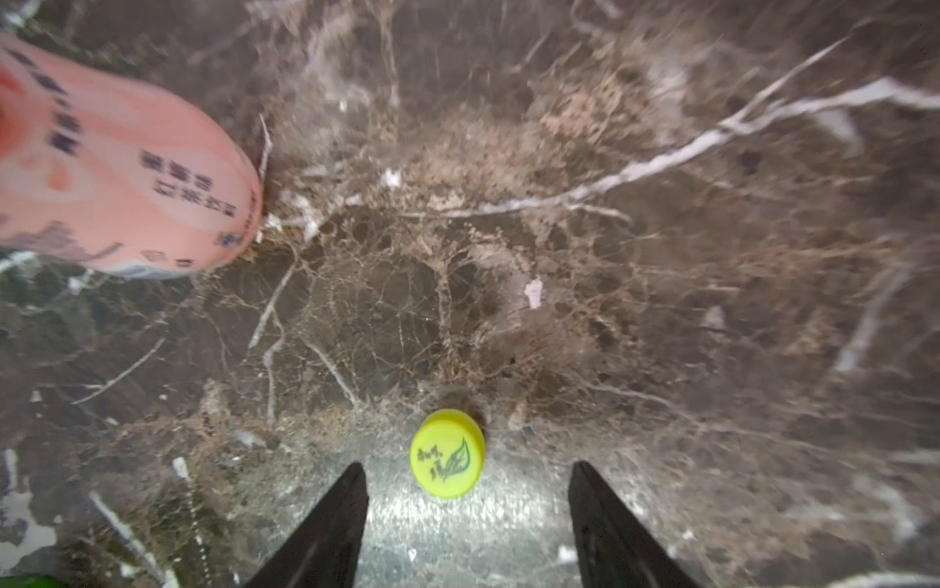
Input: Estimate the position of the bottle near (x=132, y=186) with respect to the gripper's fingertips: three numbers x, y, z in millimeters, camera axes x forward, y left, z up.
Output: 4, 102, 81
